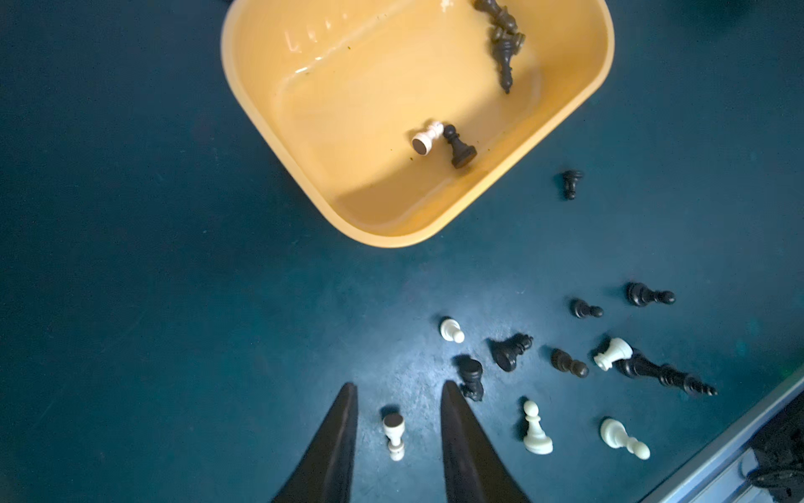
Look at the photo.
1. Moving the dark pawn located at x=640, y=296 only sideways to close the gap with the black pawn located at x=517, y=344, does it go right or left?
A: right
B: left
B
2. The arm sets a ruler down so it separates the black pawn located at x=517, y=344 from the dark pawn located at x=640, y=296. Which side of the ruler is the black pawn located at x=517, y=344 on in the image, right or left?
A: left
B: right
A
